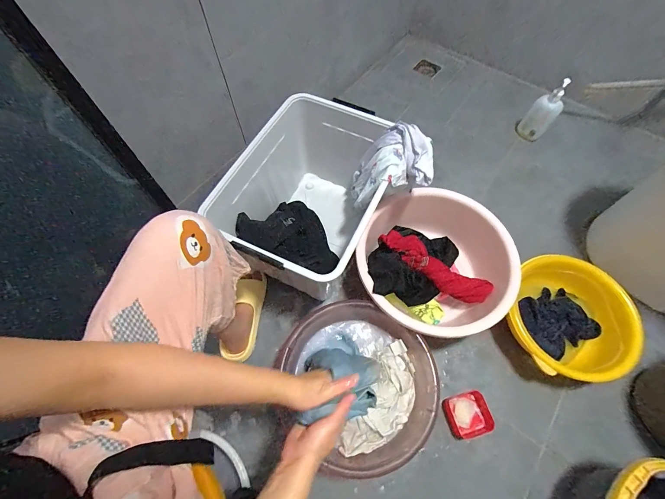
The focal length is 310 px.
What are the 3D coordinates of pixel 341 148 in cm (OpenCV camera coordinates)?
(2.8, -31.5, 95.9)

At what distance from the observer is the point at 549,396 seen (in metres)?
0.753

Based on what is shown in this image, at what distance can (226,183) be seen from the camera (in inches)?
26.33

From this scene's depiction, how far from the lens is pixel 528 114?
1.060 meters

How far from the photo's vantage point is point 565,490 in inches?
25.68

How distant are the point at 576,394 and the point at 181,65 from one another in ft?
3.804

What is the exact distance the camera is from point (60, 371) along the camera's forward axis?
31.7 centimetres

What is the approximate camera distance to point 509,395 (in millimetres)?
756

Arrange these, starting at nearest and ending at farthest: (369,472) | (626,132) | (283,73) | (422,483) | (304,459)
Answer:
1. (304,459)
2. (369,472)
3. (422,483)
4. (283,73)
5. (626,132)

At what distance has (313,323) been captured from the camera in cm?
72.1

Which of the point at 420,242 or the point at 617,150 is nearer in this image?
the point at 420,242

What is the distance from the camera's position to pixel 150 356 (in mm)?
374

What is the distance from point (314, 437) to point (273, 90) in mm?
999

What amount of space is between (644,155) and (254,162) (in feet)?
4.498

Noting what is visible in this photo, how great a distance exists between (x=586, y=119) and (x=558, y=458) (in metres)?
1.129

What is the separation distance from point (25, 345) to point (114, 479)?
19.0 centimetres

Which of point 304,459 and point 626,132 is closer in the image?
point 304,459

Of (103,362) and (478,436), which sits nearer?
(103,362)

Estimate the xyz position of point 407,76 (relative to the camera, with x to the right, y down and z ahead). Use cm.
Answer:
(30.4, -70.2, 124.6)

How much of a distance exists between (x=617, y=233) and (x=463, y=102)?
2.260ft

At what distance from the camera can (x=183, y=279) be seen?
1.331 ft

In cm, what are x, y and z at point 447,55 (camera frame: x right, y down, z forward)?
(46.5, -78.9, 125.0)

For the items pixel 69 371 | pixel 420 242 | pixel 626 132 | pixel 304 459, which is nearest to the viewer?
pixel 69 371
